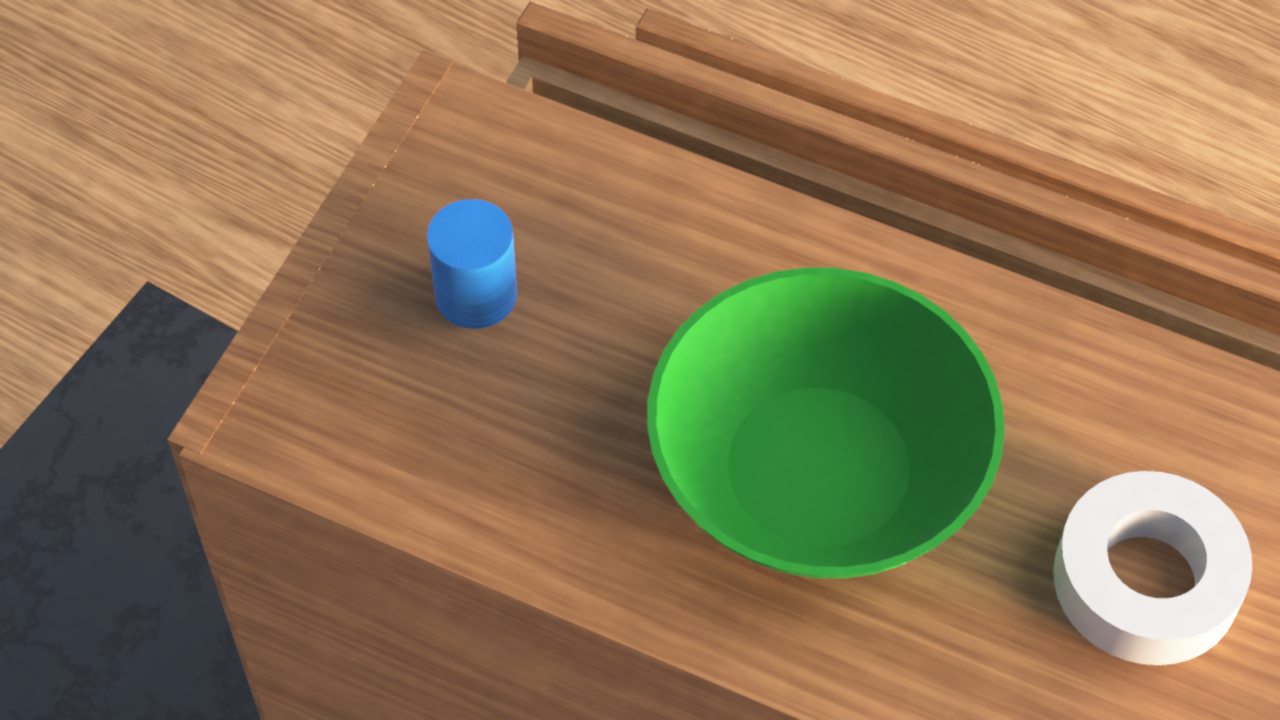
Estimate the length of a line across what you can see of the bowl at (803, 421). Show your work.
Actual size ≈ 11.5 cm
Opposite edges: (648, 414), (1004, 431)
Size in pixels = sqrt((1004 - 648)^2 + (431 - 414)^2) = 356 px
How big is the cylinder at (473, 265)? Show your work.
Actual size ≈ 4.6 cm
Opposite edges: (465, 200), (481, 327)
Size in pixels = sqrt((481 - 465)^2 + (327 - 200)^2) = 128 px
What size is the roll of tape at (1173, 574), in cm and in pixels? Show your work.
Actual size ≈ 6.0 cm
Opposite edges: (1061, 537), (1243, 598)
Size in pixels = sqrt((1243 - 1061)^2 + (598 - 537)^2) = 192 px
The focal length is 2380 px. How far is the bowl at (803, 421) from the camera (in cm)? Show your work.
Depth = focal length * actual size / size in pixels = 2380 * 11.5 / 356 = 76.9 cm
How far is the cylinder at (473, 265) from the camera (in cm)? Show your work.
Depth = focal length * actual size / size in pixels = 2380 * 4.6 / 128 = 85.5 cm
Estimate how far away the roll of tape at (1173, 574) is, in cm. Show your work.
Depth = focal length * actual size / size in pixels = 2380 * 6.0 / 192 = 74.4 cm
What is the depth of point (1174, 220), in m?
1.025
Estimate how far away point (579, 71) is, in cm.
93.1
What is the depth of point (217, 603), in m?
1.468
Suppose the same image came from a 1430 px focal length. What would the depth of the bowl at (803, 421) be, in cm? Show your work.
Depth = focal length * actual size / size in pixels = 1430 * 11.5 / 356 = 46.2 cm
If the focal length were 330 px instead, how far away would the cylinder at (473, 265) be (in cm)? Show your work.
Depth = focal length * actual size / size in pixels = 330 * 4.6 / 128 = 11.9 cm
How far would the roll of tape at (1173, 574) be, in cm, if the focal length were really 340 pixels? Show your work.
Depth = focal length * actual size / size in pixels = 340 * 6.0 / 192 = 10.6 cm
